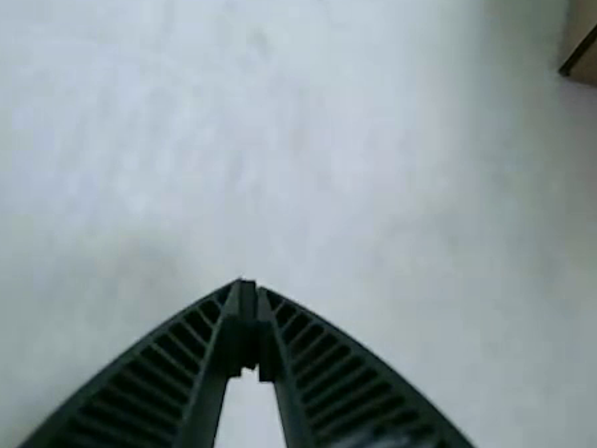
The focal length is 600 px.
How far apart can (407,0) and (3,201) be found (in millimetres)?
148

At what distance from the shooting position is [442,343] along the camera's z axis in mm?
168

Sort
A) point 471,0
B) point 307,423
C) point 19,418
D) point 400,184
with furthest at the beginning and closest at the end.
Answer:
point 471,0
point 400,184
point 19,418
point 307,423

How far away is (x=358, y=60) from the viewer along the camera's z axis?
0.656 feet

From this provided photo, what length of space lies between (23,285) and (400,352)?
105mm

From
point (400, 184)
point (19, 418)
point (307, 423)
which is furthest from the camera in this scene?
point (400, 184)

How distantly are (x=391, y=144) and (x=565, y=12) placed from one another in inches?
3.44

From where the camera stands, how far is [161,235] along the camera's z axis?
0.173 metres

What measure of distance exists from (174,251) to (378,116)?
3.06 inches

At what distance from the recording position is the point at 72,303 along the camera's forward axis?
163 mm

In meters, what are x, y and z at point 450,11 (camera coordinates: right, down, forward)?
(0.053, -0.075, 0.211)

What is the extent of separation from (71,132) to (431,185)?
0.112 metres

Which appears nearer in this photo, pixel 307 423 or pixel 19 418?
pixel 307 423

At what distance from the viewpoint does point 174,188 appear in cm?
17.8

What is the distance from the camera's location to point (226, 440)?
0.154m

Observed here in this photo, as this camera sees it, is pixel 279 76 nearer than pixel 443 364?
No

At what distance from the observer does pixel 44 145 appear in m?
0.180

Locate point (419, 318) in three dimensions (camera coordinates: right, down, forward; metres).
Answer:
(0.034, 0.027, 0.170)

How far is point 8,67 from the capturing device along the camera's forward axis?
189 mm

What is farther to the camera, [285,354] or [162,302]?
[162,302]

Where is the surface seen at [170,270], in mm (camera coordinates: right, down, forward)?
(-36, 13, 169)

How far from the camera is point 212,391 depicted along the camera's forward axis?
10.7 centimetres

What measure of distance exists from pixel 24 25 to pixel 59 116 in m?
0.037
